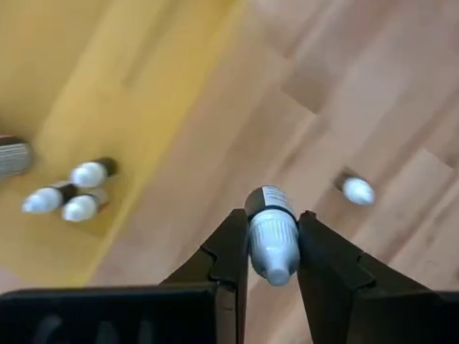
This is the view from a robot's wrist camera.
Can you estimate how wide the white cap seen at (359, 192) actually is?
Roughly 22 millimeters

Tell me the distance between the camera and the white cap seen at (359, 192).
Roughly 226 millimeters

